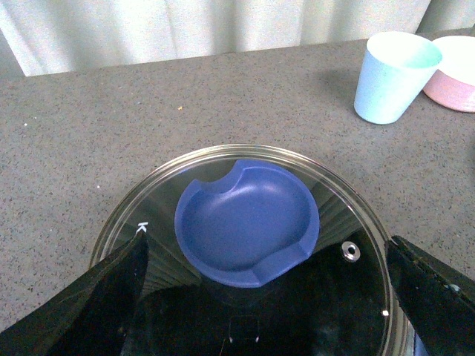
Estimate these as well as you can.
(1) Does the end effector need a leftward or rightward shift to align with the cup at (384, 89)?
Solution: right
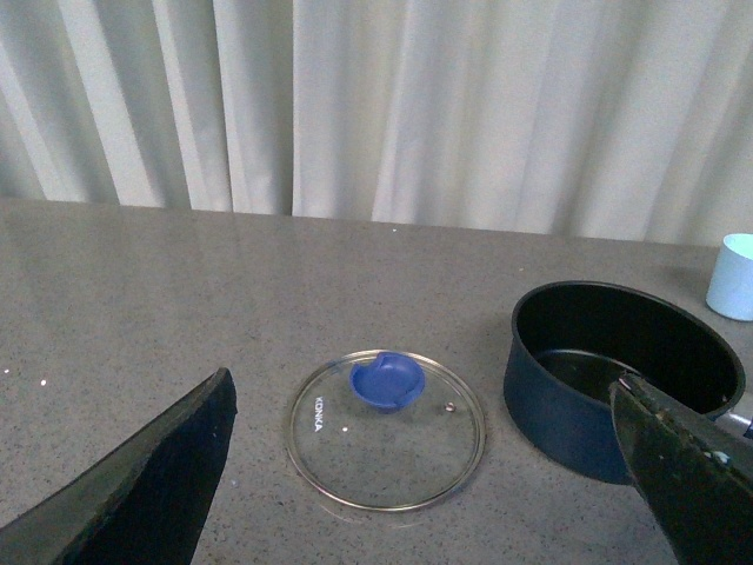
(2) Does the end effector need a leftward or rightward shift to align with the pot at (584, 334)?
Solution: right
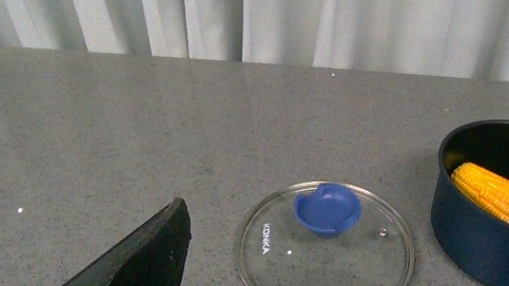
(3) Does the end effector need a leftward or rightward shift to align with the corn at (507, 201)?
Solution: right
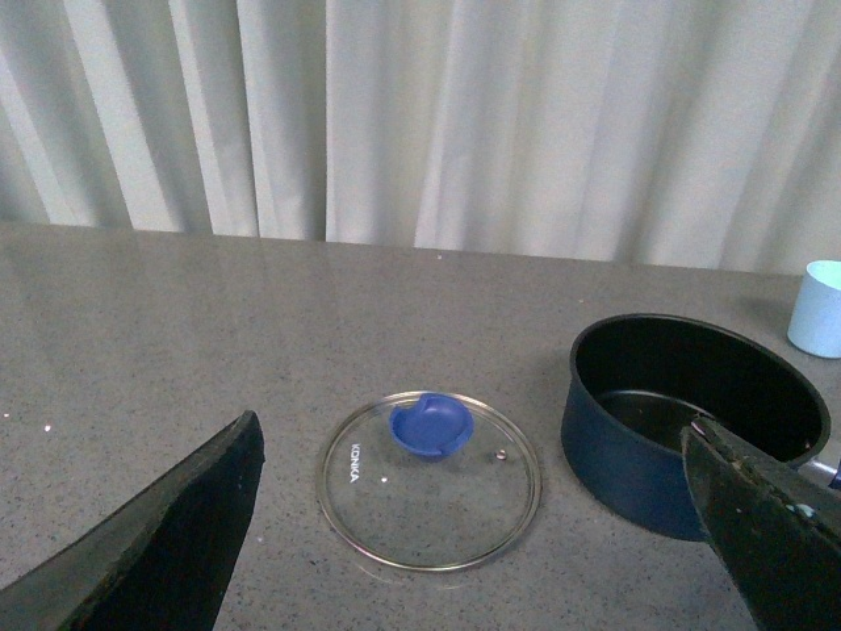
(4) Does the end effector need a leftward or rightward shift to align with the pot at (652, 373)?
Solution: right
